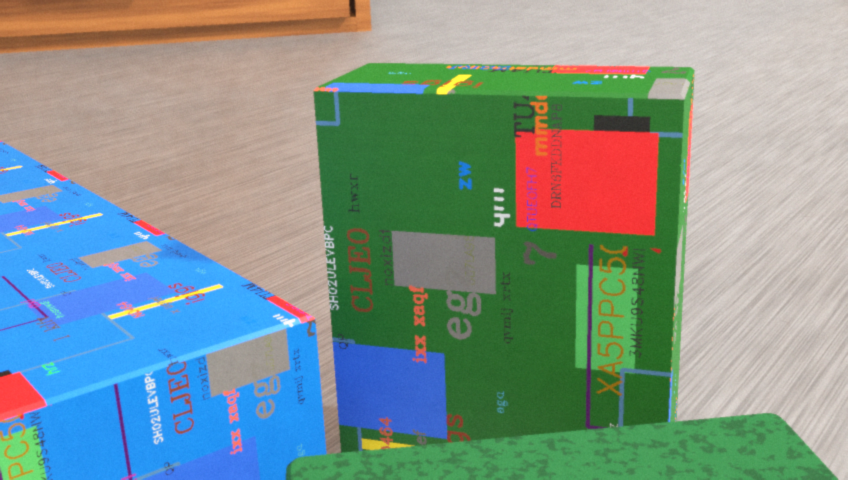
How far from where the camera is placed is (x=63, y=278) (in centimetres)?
21.3

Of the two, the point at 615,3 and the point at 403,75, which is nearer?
the point at 403,75

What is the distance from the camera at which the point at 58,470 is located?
164mm

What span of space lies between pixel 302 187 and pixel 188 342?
0.290 meters

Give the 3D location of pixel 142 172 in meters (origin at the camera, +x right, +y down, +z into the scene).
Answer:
(-0.144, -0.035, 0.504)

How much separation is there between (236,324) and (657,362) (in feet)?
0.275

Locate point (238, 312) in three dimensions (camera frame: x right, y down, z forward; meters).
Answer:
(-0.036, 0.014, 0.192)

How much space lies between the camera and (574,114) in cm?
18.7

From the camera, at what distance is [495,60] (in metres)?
0.795

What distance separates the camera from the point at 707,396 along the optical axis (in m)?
0.261

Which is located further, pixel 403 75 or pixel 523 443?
pixel 403 75

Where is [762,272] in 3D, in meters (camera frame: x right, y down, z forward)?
(0.118, 0.011, 0.342)

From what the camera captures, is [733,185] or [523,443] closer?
[523,443]

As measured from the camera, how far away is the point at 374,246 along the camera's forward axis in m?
0.210

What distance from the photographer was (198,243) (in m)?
0.395

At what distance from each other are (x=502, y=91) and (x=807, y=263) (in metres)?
0.202

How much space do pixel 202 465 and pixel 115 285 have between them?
0.158 ft

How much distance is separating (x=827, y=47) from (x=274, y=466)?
72.4 centimetres

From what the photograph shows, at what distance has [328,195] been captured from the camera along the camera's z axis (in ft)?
0.686

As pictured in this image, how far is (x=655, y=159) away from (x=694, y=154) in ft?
1.064

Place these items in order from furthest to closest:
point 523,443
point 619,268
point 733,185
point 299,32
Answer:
point 299,32
point 733,185
point 619,268
point 523,443

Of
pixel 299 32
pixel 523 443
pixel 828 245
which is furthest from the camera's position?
pixel 299 32

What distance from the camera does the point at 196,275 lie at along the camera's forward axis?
212 millimetres
